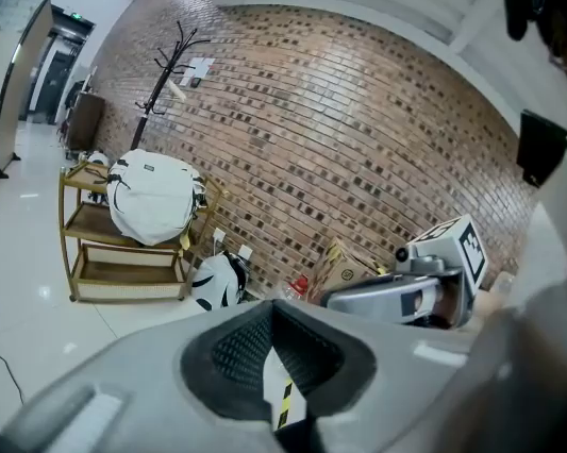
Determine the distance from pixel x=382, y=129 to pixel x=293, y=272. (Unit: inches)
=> Around 42.9 inches
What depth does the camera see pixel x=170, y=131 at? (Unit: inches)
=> Around 42.8 inches
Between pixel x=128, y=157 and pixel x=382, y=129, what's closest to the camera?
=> Pixel x=128, y=157
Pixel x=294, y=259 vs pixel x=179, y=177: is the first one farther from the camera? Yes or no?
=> Yes
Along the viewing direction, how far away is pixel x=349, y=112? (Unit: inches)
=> Around 32.7 inches
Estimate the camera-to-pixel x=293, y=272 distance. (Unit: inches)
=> Around 42.5 inches
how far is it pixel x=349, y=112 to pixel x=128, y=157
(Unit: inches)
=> Around 47.7 inches
